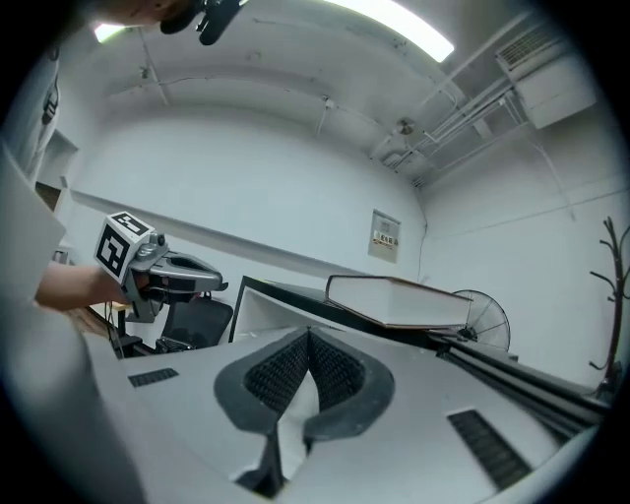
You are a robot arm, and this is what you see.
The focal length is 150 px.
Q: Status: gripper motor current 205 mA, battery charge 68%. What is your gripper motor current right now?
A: My gripper motor current is 205 mA.
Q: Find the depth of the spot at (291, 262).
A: approx. 1.46 m
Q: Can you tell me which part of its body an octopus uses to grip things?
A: The suckers on its arms
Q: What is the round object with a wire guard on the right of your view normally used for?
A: Moving air to cool people
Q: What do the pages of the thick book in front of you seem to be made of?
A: Paper
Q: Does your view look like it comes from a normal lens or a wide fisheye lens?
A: A wide fisheye lens
